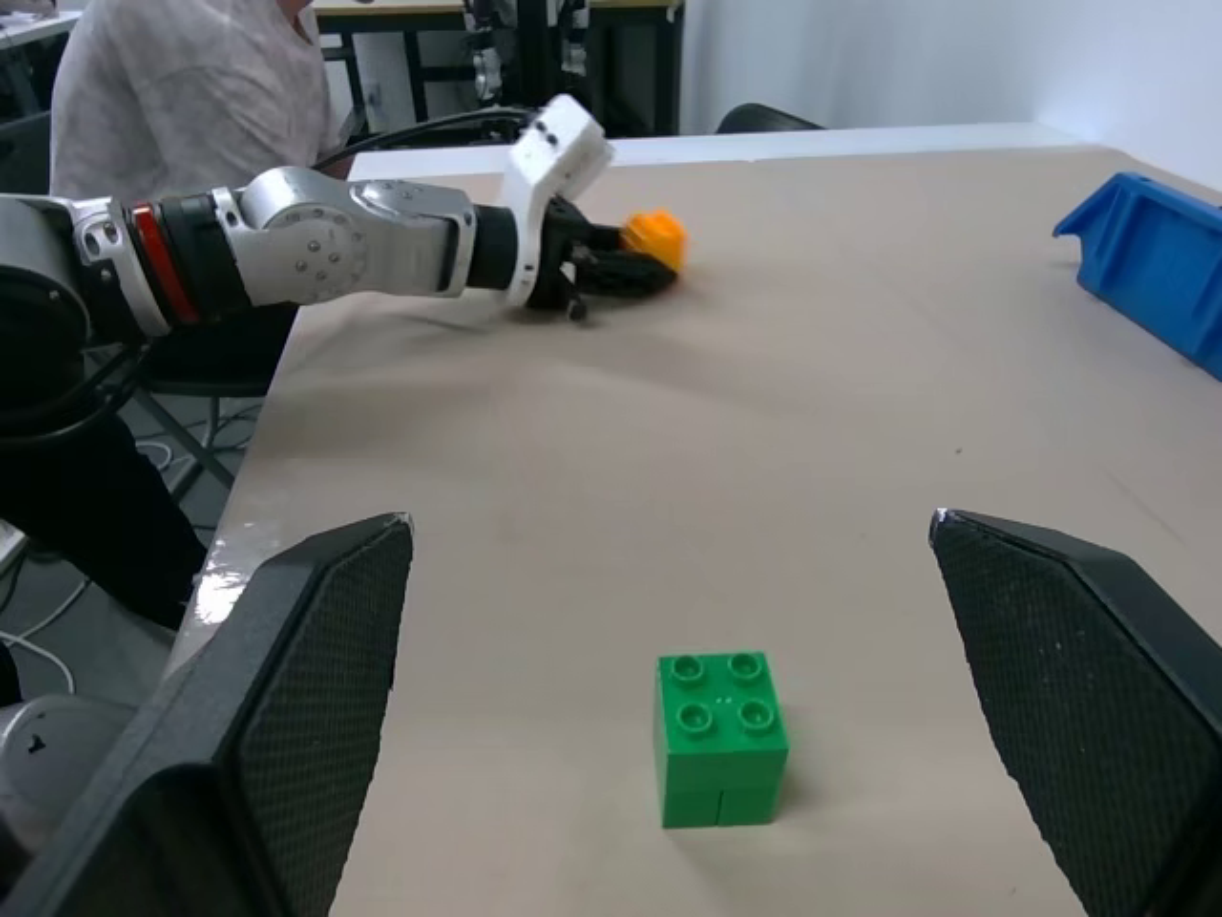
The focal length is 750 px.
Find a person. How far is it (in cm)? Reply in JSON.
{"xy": [172, 88], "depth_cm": 86.6}
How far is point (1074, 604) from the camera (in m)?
0.07
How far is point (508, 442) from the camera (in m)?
0.35
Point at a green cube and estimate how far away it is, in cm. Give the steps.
Pixel: (720, 734)
Opposite edges: (719, 654), (726, 826)
Span in the image = sqrt((726 - 719)^2 + (826 - 654)^2) = 172 px
True span ≈ 4.6 cm
Distance = focal length * true span / span in the image = 750 * 4.6 / 172 = 20.1 cm
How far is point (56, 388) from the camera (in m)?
0.34
